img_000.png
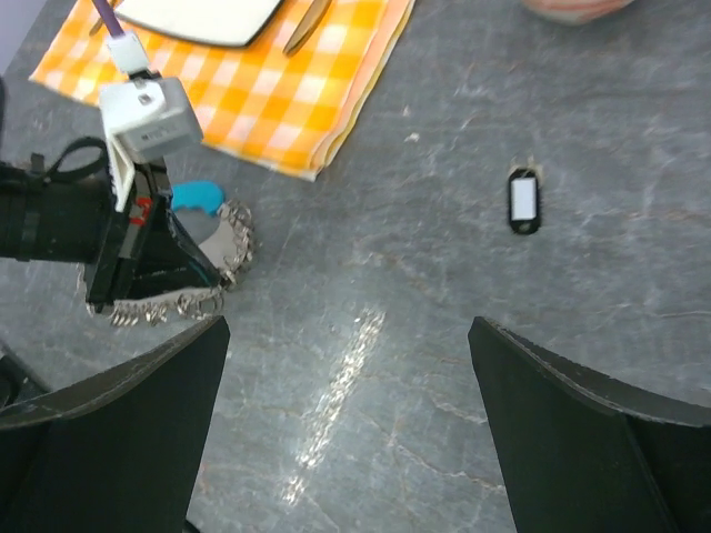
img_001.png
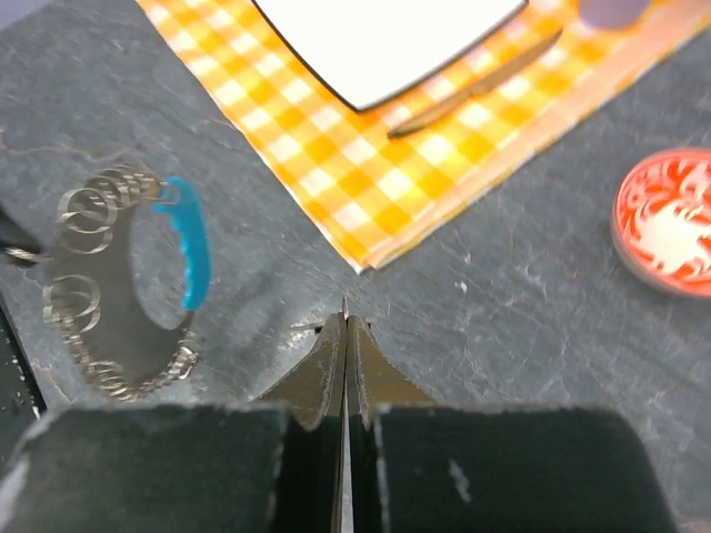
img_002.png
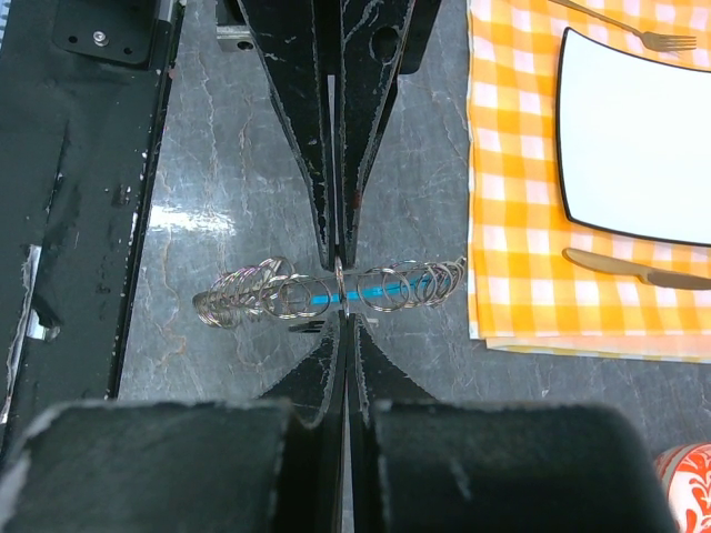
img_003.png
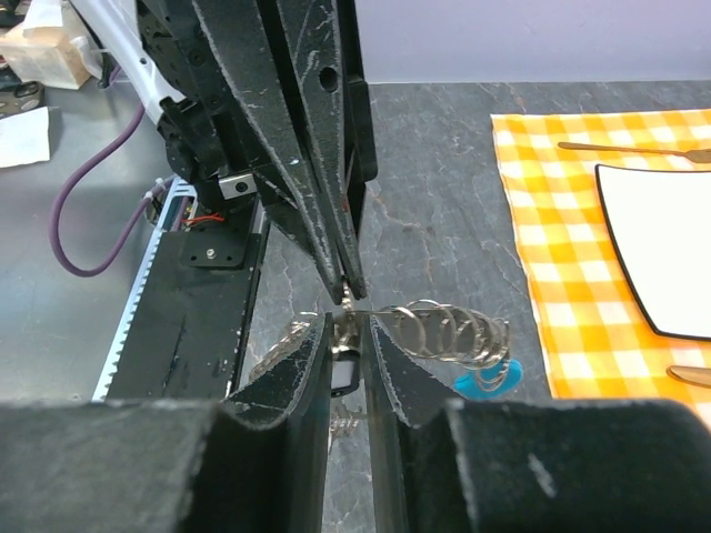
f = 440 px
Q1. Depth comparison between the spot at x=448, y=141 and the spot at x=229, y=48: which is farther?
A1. The spot at x=448, y=141.

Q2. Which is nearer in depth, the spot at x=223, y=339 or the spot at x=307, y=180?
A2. The spot at x=307, y=180.

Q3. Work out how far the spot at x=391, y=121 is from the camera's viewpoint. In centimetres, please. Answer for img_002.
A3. 41.5 centimetres.

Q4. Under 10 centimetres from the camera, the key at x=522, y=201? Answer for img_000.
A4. Nope.

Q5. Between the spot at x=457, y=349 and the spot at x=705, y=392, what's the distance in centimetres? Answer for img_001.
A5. 18.3 centimetres.

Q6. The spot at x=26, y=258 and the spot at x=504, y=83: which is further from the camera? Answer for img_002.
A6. The spot at x=504, y=83.

